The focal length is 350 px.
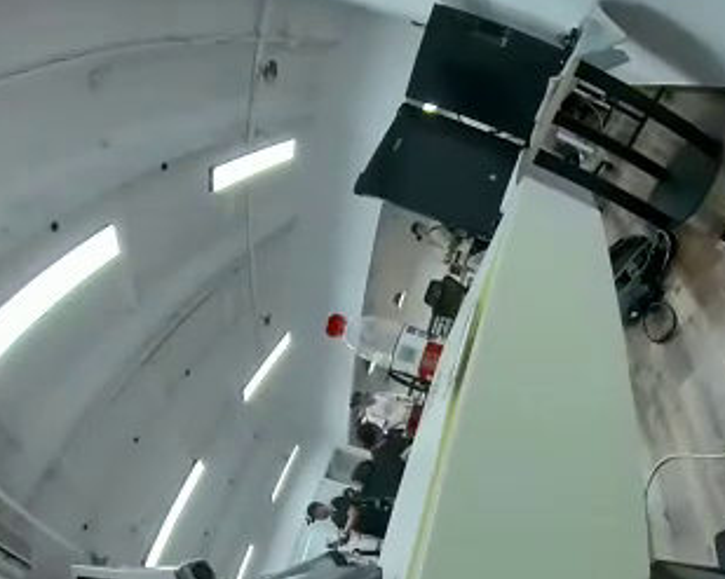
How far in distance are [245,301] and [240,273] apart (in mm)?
493

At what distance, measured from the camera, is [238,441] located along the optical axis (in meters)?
6.010

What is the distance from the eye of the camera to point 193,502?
4.878m

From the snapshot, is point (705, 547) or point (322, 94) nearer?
point (705, 547)

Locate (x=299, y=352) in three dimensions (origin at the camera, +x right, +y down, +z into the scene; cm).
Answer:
(-114.3, 108.0, 661.1)

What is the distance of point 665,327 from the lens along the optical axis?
40.04 inches

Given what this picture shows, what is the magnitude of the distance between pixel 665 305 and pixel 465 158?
37.82 inches

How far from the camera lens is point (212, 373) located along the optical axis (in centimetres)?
498.5

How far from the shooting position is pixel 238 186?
424.5cm

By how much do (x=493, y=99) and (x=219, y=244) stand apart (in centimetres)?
368.8

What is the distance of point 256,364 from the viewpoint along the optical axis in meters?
6.151

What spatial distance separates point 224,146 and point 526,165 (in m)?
3.320

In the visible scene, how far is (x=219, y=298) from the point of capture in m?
4.748

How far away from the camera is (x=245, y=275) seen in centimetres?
516.2

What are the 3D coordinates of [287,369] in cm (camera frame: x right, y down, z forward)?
(-139.8, 138.7, 672.9)

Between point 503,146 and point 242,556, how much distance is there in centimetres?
678.4

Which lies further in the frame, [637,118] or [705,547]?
[637,118]

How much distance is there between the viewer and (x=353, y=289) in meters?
5.791

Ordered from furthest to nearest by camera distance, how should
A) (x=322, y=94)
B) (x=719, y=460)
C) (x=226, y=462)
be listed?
(x=226, y=462) → (x=322, y=94) → (x=719, y=460)

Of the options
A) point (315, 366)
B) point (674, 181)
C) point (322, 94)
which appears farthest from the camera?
point (315, 366)

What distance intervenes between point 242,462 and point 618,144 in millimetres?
6850

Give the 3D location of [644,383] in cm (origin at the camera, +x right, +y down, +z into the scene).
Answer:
(104.5, 31.3, 102.0)

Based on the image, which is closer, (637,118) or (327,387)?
(637,118)
